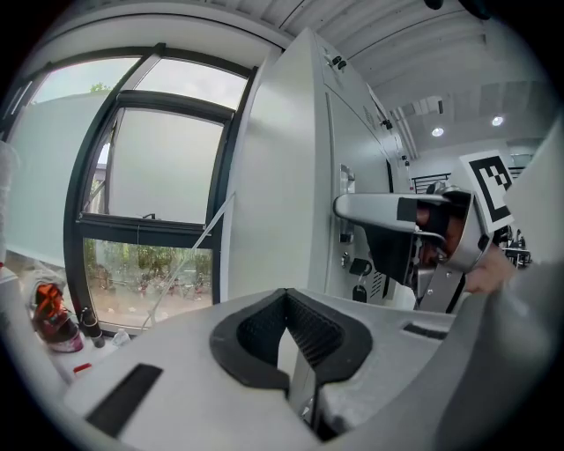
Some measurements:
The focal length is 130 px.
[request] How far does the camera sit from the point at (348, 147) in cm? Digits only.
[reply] 19
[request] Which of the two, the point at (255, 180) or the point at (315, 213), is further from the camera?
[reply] point at (255, 180)
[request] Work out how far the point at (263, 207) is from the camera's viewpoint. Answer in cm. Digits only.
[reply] 25
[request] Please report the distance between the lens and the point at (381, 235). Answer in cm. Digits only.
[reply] 12
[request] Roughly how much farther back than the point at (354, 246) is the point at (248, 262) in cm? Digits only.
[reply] 10
